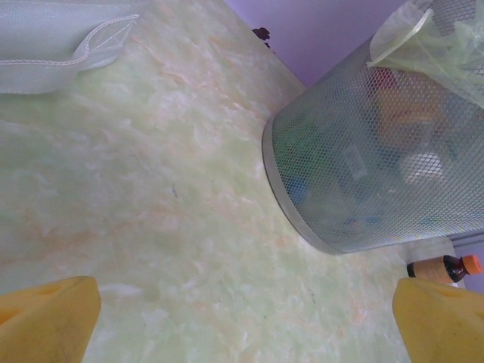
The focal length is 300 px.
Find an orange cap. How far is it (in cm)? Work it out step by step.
Pixel: (473, 266)
Edges: (468, 256), (476, 274)
Apparent span = √((476 − 468)² + (274 − 256)²) = 20 px
Actual span ≈ 2.9 cm
Depth = focal length × actual span ÷ apparent span = 300 × 2.9 ÷ 20 = 43.5 cm
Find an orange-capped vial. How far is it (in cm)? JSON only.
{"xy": [446, 268], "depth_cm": 47.6}
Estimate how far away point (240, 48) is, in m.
0.42
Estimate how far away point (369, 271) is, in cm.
42.5
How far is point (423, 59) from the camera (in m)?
0.22
